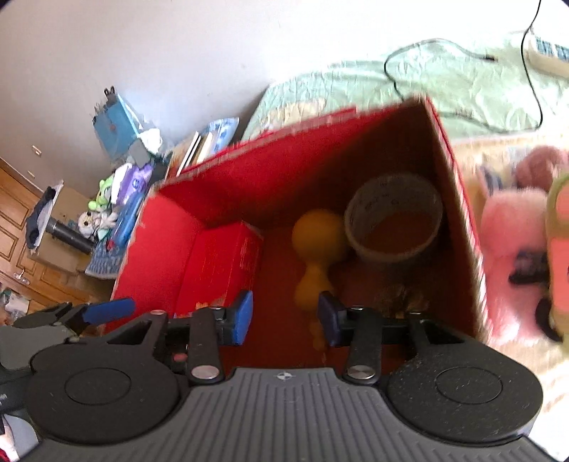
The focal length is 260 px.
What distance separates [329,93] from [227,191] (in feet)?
0.994

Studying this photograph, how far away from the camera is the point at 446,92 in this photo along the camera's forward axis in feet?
0.992

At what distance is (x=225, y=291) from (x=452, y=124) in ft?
1.117

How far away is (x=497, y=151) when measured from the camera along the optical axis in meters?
0.218

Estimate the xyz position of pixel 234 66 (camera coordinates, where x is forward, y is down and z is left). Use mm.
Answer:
(556, -402, 126)

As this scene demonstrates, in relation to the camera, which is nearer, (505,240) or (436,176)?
(505,240)

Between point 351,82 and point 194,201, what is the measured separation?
0.351 metres

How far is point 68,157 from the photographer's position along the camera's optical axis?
100.2 centimetres

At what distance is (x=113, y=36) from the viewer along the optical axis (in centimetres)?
46.2

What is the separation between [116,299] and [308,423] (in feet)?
0.756

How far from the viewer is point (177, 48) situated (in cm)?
51.5

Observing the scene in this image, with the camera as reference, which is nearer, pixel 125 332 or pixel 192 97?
pixel 125 332

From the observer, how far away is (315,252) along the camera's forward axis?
9.20 inches

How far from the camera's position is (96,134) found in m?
0.790

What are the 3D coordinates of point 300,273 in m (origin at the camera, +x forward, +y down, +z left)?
(0.280, 0.046, -0.016)

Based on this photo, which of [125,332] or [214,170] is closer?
[125,332]

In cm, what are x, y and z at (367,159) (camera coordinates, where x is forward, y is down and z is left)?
(20.8, -5.9, -6.8)

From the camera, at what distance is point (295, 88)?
1.683 ft

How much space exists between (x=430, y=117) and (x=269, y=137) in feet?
0.412

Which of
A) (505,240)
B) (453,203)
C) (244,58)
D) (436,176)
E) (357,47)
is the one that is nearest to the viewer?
(453,203)

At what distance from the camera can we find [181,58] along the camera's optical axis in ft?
1.783

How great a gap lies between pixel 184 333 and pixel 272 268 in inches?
8.63

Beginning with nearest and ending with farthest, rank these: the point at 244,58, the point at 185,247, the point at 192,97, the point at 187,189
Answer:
1. the point at 187,189
2. the point at 185,247
3. the point at 244,58
4. the point at 192,97
